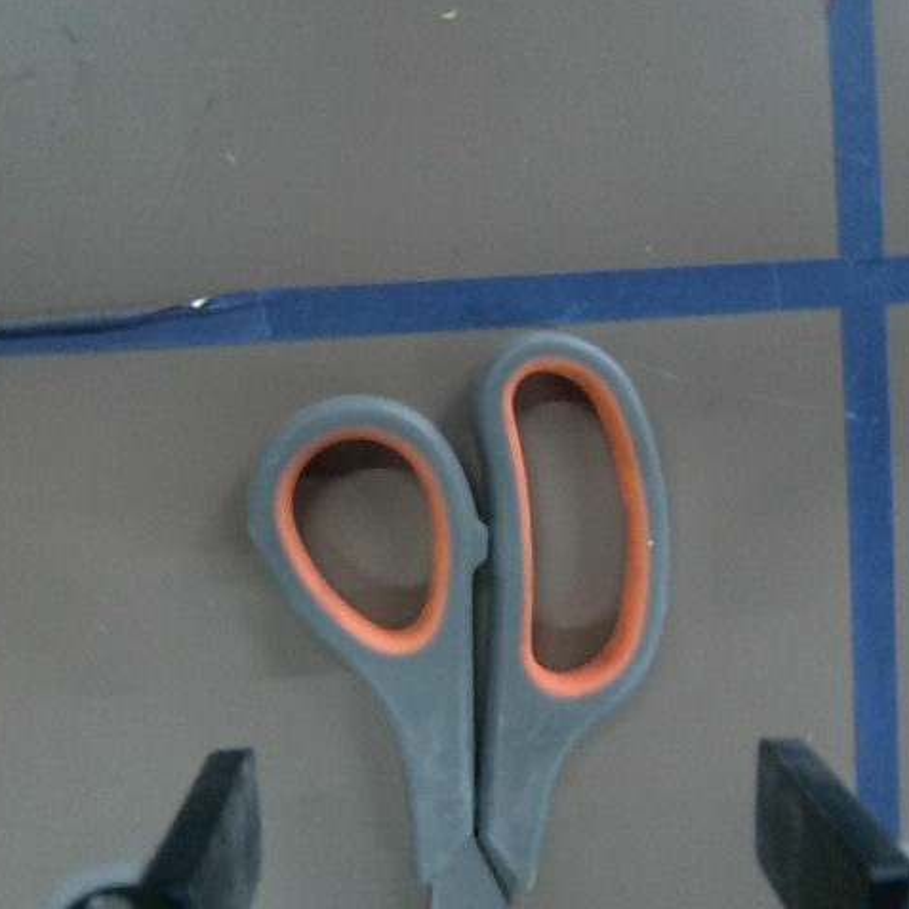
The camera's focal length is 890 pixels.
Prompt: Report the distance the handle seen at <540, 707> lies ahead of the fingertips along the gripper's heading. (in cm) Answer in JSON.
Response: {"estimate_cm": 0.8}

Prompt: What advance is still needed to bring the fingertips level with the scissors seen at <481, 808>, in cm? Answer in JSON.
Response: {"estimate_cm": 0.8}

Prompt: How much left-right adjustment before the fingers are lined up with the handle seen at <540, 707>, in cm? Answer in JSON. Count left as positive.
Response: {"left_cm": -0.8}

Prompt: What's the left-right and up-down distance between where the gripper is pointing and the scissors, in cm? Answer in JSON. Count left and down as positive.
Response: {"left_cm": 0.3, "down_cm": 1.1}

